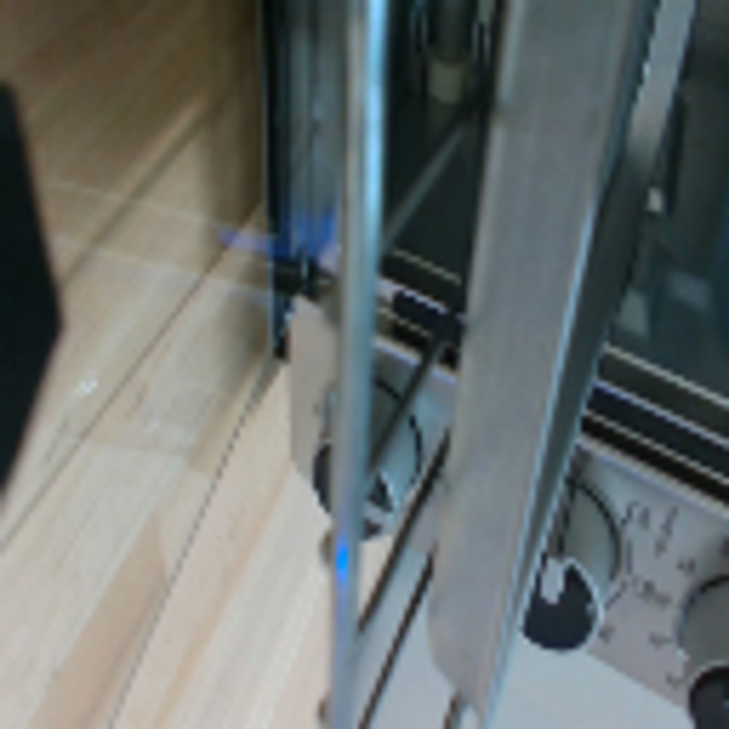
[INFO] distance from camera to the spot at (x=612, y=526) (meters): 0.229
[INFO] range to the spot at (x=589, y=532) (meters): 0.224
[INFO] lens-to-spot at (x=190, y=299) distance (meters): 0.217
